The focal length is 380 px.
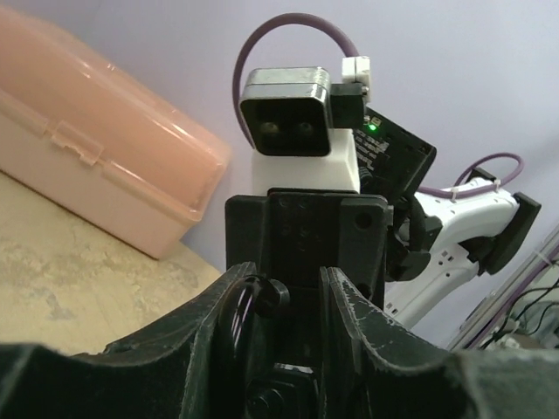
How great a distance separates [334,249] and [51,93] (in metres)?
0.560

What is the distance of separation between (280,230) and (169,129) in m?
0.466

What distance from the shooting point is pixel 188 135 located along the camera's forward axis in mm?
617

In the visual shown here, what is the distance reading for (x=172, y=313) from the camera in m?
0.094

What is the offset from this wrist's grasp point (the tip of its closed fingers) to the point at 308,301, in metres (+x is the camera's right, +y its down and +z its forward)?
(0.012, 0.021, 0.040)

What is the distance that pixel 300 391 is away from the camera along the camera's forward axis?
0.469 feet

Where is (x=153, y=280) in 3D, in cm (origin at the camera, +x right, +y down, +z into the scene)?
(-20.2, 11.5, 61.8)

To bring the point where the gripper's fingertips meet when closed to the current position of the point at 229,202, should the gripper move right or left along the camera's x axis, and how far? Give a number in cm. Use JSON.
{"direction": "left", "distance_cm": 2.7}

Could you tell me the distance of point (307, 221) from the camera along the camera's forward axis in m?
0.187

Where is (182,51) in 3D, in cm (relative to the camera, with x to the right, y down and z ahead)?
(-20.2, -33.1, 80.1)

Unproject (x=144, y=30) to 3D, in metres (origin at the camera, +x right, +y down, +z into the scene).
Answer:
(-0.282, -0.377, 0.809)

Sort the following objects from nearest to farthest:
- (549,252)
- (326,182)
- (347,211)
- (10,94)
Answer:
(347,211) → (326,182) → (10,94) → (549,252)

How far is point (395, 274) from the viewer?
0.310m

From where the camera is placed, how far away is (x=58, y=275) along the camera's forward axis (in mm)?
499

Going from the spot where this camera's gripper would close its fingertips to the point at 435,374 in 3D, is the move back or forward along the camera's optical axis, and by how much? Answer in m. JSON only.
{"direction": "back", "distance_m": 0.110}

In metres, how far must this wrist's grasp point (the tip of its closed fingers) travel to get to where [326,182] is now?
0.065

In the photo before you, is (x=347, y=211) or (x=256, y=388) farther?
(x=347, y=211)

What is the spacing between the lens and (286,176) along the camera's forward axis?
201 mm

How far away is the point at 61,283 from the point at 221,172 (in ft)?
0.909

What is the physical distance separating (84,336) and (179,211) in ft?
0.785

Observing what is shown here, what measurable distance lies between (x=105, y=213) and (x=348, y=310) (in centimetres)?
61.1

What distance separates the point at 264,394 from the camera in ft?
0.467

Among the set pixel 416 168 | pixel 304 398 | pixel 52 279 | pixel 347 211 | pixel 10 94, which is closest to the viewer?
pixel 304 398

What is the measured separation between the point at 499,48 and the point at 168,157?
64.4 cm

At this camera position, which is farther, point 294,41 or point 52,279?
point 294,41

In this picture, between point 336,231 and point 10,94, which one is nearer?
point 336,231

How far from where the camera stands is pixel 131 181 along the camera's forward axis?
60.4cm
